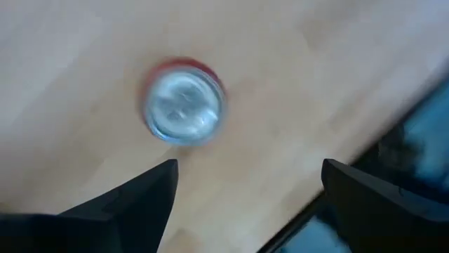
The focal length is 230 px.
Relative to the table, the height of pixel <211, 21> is 0 centimeters.
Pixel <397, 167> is 4 centimeters above the table.
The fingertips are 18 centimeters off the table.
